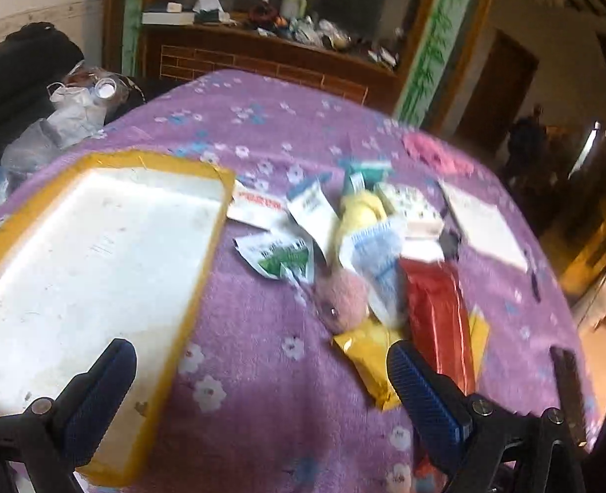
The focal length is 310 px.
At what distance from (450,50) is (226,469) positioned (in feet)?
5.430

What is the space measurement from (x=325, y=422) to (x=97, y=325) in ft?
0.637

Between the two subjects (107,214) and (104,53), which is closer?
(107,214)

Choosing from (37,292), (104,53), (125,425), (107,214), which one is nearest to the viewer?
(125,425)

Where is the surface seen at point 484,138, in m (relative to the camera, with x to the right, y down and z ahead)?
(2.918, -1.671, 3.954)

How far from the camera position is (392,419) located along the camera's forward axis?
0.214 metres

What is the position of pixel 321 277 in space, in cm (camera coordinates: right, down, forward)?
(1.8, 2.9, 29.2)

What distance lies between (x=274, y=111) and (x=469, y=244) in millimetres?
528

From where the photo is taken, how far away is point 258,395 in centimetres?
20.4

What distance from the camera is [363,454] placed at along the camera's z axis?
0.186m

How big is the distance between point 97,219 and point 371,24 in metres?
1.448

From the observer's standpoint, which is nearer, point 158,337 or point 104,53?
point 158,337

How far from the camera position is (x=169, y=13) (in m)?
1.039

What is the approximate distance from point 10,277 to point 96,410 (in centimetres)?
24.8

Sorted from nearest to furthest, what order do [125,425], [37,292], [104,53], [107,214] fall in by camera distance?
[125,425] → [37,292] → [107,214] → [104,53]

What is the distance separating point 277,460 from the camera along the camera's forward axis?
168 mm

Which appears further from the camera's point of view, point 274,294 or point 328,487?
point 274,294

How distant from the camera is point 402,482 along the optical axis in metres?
0.172

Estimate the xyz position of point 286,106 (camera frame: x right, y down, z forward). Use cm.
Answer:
(-3.4, -36.7, 74.1)

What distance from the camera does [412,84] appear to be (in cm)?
127.6

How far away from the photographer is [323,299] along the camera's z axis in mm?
273

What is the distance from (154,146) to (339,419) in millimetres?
457

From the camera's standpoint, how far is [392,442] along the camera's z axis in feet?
0.650
